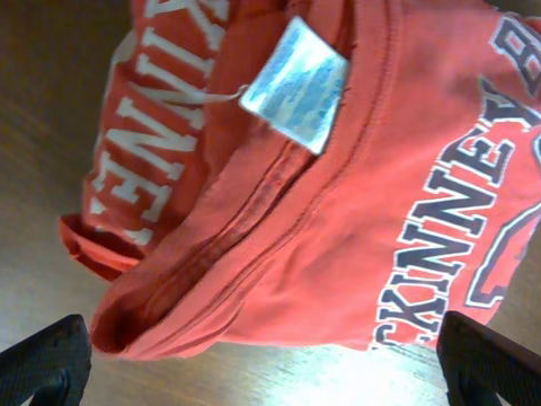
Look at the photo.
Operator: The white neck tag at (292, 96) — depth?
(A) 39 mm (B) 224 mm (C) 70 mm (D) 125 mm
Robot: D
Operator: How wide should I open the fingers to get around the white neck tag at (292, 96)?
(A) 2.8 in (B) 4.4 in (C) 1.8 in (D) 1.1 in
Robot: D
